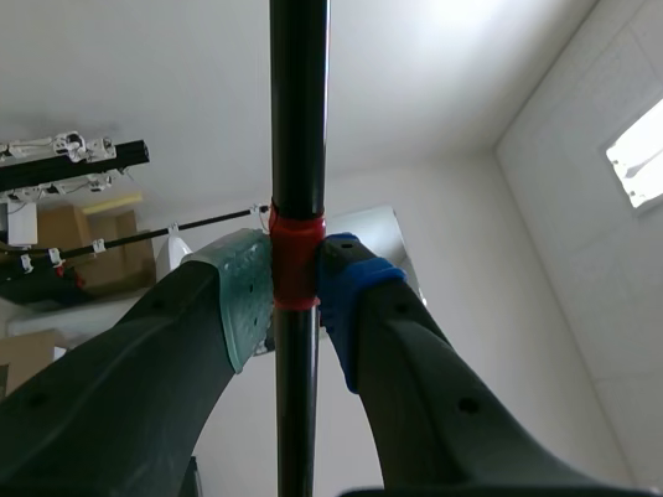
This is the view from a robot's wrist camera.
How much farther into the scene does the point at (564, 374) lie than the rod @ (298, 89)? 2.35 metres
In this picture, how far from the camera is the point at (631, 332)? 2.05 metres
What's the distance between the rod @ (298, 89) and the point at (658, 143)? 1.97 metres
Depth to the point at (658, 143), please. 1.65 metres
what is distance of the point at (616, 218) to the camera 1.97 metres
